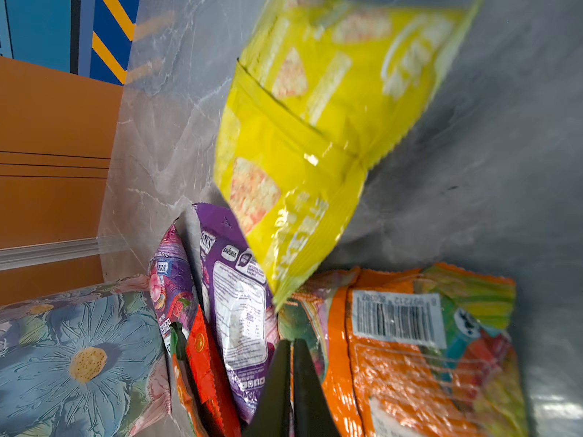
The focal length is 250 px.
Depth reading at point (x=19, y=366) (cm)? No need to be exact. Number only. 28
Of point (x=209, y=382) and point (x=340, y=390), which sits deeper in the scene? point (x=209, y=382)
Need depth of point (x=571, y=356) from the camera. [cm] No need to be exact. Number only. 9
depth of point (x=244, y=26) relative to point (x=563, y=373), how much more
[cm] No need to be exact. Number only. 11
From point (x=340, y=390), how far is point (x=244, y=26) (cm)? No need to be exact. Number only. 24
